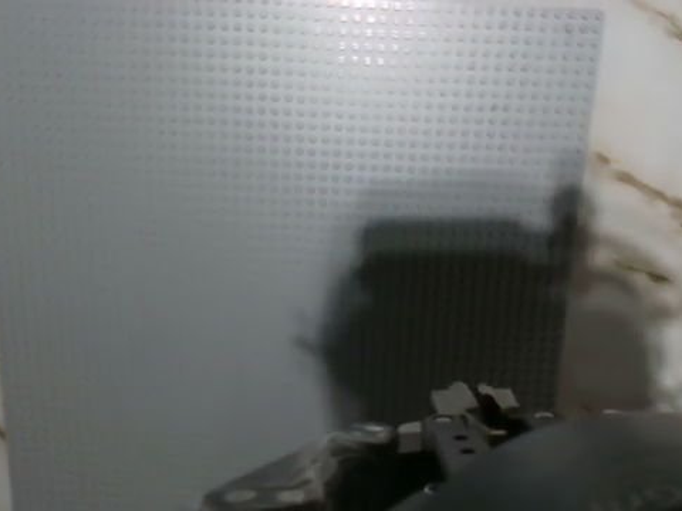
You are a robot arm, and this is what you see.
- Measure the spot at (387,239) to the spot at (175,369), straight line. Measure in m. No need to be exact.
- Roughly 0.17 m in a straight line.
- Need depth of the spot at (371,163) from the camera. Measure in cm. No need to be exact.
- Looks like 41 cm.
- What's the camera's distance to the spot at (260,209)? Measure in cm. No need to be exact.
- The spot at (260,209) sits about 41 cm away.
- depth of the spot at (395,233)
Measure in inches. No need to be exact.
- 16 in.
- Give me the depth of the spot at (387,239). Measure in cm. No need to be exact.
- 41 cm from the camera.
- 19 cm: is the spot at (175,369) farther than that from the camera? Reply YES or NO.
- YES
